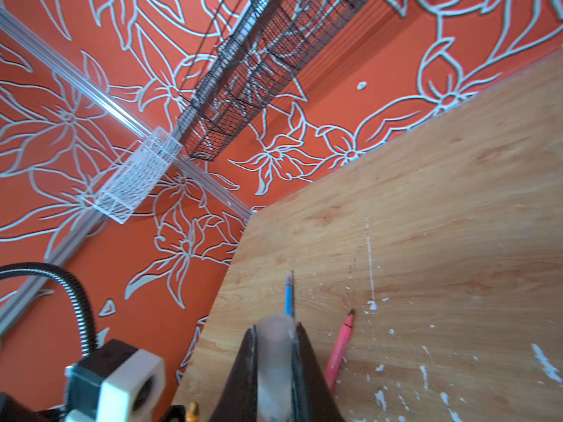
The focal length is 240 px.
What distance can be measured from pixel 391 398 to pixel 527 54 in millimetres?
552

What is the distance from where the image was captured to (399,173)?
1.562 ft

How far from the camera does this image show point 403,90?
1.645ft

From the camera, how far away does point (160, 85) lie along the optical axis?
66.0cm

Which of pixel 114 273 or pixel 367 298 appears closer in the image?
pixel 367 298

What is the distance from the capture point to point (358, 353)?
0.341 m

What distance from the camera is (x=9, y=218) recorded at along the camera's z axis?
1.800 ft

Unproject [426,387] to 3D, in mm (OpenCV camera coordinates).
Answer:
(157, 179, 267)

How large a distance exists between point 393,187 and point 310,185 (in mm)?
299

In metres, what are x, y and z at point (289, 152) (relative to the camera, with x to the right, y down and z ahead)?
(0.022, -0.169, 0.714)

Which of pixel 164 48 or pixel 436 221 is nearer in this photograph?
pixel 436 221

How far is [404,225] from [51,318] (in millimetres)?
796

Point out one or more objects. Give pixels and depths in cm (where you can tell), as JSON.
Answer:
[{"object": "pink pen", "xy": [337, 351], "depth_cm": 35.1}, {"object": "blue pen", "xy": [289, 295], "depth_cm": 49.9}, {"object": "clear pen cap", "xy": [274, 362]}]

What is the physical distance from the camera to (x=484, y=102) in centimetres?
41.9

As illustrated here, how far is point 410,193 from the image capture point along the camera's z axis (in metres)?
0.428

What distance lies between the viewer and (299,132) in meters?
0.653

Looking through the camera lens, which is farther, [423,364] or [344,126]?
[344,126]

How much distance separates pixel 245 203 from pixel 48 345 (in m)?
0.664
